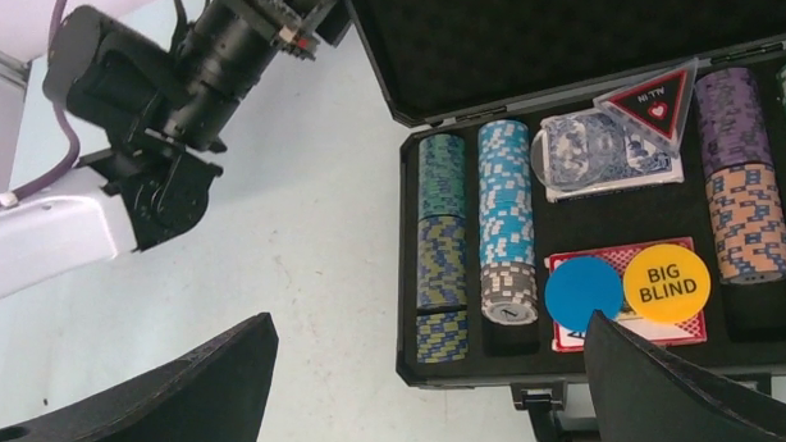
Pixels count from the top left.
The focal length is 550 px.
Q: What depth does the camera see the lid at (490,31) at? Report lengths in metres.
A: 0.430 metres.
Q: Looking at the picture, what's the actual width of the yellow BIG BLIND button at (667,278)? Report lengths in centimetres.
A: 4.9 centimetres.
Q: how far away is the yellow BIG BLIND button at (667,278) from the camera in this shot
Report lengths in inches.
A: 13.3 inches.
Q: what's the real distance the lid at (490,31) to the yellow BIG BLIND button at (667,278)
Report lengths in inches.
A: 9.2 inches.
